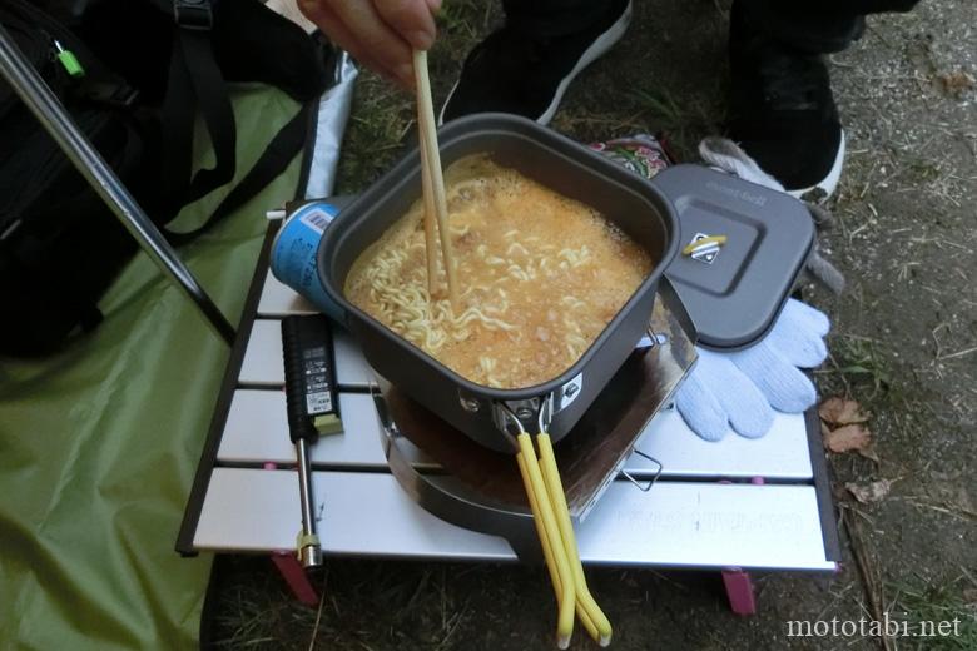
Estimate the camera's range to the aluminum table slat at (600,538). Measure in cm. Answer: The camera is 64.2 cm from the aluminum table slat at (600,538).
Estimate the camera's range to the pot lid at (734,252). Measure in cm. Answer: The camera is 73.1 cm from the pot lid at (734,252).
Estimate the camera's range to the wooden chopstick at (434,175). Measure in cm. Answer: The camera is 53.9 cm from the wooden chopstick at (434,175).
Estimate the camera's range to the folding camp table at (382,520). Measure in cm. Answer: The camera is 65.6 cm from the folding camp table at (382,520).
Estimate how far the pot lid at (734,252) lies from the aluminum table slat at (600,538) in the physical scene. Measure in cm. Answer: Just about 21.5 cm.
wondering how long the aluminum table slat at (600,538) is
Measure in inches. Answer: 14.1 in, roughly.
